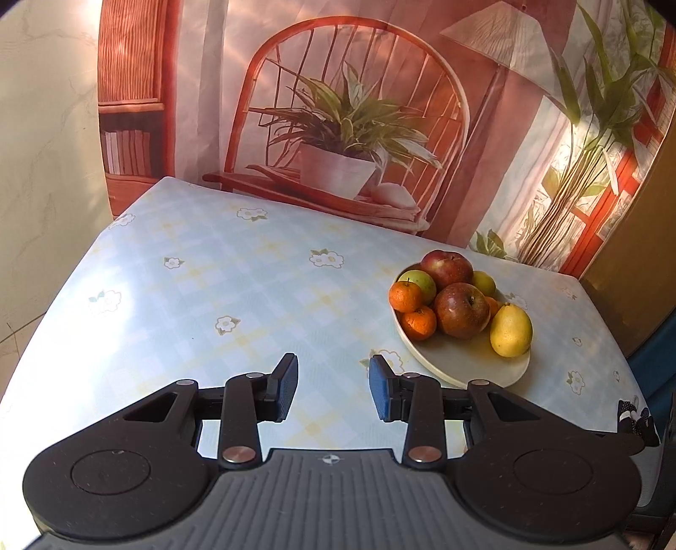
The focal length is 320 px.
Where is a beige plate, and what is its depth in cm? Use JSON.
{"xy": [459, 361], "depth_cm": 32.9}
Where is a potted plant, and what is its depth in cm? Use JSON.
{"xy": [348, 132], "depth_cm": 50.5}
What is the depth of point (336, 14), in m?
0.355
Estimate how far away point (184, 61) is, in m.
0.403
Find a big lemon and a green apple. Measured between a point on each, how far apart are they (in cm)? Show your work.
Big lemon: at (510, 327), depth ≈ 32.3 cm
Green apple: at (426, 283), depth ≈ 34.5 cm
Difference across the image ≈ 11.3 cm
Depth difference = 34.5 - 32.3 = 2.2 cm
Total distance = sqrt(difference across the image^2 + depth difference^2) = sqrt(11.3^2 + 2.2^2) = 11.5 cm
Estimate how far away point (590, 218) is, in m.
0.567
